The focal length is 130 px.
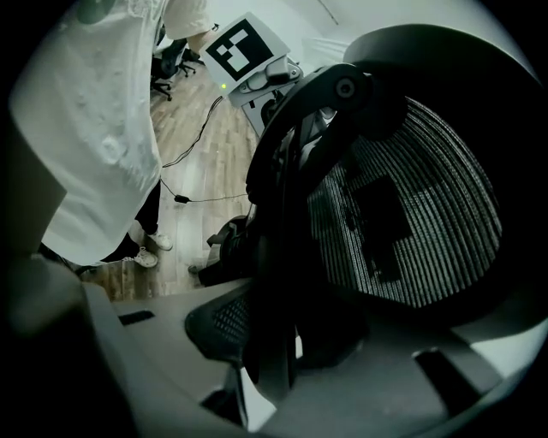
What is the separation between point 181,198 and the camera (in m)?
0.92

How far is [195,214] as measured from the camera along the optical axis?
987mm

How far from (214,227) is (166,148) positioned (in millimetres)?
954

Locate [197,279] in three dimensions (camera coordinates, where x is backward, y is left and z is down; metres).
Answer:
(-0.814, 0.572, 0.460)

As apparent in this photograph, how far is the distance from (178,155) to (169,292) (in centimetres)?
121.7

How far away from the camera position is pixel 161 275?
0.67 metres

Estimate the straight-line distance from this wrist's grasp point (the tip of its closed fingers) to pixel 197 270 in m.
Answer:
0.99

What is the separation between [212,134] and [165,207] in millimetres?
1125

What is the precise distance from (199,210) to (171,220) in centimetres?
24.2

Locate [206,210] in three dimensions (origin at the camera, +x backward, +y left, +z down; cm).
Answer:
(-105.8, 60.0, -5.2)

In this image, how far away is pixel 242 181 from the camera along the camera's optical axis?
143.7 cm

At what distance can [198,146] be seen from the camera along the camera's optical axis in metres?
1.21

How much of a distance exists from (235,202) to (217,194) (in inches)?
7.69

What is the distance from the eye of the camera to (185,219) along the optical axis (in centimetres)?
91.8

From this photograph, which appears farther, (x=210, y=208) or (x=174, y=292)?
(x=210, y=208)

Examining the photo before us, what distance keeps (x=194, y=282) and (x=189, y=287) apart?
0.05 metres

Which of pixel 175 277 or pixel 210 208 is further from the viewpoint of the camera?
pixel 210 208

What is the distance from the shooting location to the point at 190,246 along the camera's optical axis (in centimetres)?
87.5

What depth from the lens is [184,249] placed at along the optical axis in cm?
84.0

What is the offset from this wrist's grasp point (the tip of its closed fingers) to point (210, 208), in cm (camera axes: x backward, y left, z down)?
(-98.2, 57.6, -13.0)

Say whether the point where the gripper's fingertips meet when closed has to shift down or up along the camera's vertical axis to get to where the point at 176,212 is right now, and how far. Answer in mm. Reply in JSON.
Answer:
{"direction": "up", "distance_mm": 87}

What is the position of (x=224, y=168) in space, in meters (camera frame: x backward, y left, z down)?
(-1.338, 0.561, -0.534)

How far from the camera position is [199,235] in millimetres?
950
